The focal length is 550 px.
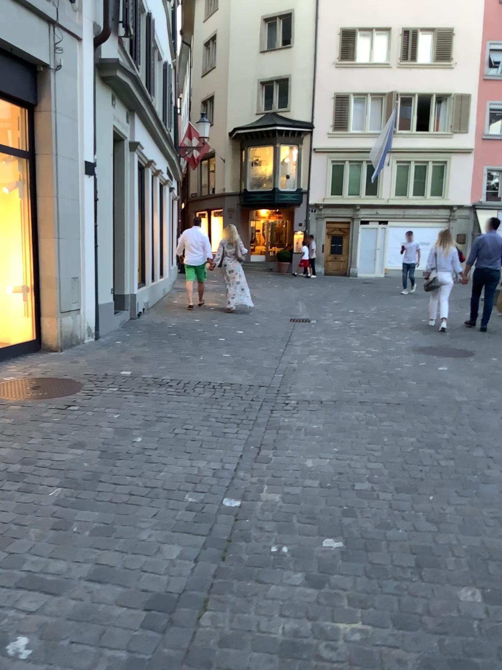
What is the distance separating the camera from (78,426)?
3.91m

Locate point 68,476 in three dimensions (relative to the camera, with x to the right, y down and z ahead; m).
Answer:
(-1.02, 0.83, 3.10)

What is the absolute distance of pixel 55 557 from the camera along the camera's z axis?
2330 mm

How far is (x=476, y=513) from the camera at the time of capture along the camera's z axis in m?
2.75

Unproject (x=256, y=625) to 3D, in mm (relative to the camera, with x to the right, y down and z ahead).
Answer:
(22, 1051, 1952)

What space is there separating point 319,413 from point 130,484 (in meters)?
1.78

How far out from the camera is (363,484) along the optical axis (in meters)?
3.10

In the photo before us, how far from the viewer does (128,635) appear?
6.21 ft

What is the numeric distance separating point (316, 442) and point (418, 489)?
88cm

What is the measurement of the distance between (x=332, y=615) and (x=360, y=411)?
8.26 feet

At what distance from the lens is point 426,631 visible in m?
1.92

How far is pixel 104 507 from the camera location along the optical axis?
2.76 m

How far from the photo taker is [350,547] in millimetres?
2445

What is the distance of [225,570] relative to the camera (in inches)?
90.0

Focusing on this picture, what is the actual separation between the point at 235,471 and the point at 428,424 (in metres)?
1.65

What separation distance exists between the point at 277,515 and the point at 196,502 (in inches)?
17.1

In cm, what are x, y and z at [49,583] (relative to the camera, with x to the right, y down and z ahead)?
(-78, 100, 216)
